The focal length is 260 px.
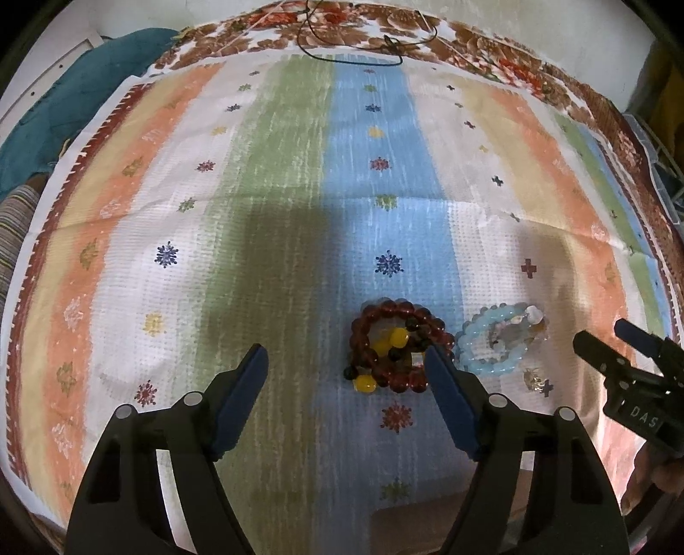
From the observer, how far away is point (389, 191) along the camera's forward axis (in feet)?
0.767

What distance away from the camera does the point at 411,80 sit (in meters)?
0.339

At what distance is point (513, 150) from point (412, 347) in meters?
0.326

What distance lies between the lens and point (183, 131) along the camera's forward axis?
258 millimetres

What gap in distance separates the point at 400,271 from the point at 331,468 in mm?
155

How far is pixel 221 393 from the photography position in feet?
0.256

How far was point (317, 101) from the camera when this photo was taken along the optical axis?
28.9cm

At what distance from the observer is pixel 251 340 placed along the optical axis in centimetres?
17.2

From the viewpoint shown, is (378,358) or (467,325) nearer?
(378,358)

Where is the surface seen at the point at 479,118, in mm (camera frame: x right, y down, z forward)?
(207, -254, 312)

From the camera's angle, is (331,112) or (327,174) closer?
(327,174)

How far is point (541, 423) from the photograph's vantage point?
60 mm

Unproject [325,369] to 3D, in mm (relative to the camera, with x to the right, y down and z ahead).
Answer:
(-15, 59, 170)

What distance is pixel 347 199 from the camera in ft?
0.745

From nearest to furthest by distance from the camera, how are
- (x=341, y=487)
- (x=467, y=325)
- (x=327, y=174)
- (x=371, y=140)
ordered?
(x=341, y=487)
(x=467, y=325)
(x=327, y=174)
(x=371, y=140)

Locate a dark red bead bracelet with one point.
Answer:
[395,346]

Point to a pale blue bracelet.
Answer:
(491, 346)

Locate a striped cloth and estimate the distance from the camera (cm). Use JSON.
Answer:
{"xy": [278, 192], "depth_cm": 22.5}

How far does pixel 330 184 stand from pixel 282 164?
0.185 ft

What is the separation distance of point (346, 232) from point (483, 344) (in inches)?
5.64
